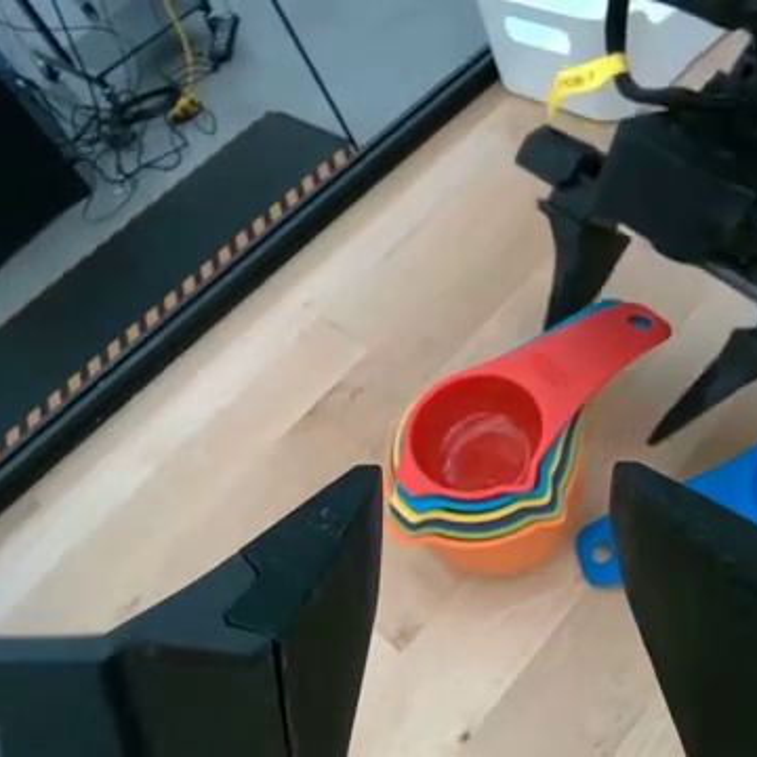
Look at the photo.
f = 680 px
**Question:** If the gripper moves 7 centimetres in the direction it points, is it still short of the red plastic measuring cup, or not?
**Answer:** Yes.

